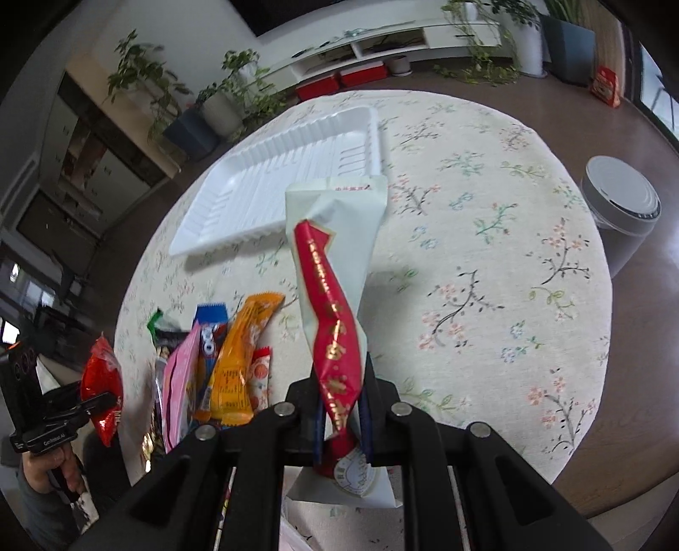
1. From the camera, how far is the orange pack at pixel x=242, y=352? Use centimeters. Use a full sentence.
Looking through the camera, the orange pack at pixel x=242, y=352 is about 16.7 centimeters away.
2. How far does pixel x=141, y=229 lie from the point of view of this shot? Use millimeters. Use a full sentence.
Pixel x=141, y=229 appears at a camera distance of 2075 millimeters.
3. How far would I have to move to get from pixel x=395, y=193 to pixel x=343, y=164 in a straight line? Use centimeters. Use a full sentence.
The distance separating pixel x=395, y=193 and pixel x=343, y=164 is roughly 8.6 centimeters.
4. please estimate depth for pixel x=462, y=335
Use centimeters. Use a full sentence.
In camera coordinates, pixel x=462, y=335 has a depth of 14.6 centimeters.
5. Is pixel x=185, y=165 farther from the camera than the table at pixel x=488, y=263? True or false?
True.
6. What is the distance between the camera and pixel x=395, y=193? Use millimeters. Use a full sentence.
In this image, the depth of pixel x=395, y=193 is roughly 219 millimeters.
